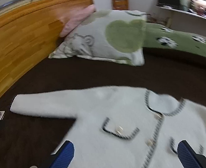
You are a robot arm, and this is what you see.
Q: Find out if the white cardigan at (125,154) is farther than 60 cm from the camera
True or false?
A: False.
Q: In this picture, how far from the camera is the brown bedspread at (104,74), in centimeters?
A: Approximately 65.0 cm.
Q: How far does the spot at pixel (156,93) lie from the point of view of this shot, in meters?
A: Approximately 0.498 m.
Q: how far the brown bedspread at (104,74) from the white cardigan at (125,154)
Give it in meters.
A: Approximately 0.416 m.
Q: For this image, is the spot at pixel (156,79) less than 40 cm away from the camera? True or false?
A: False.
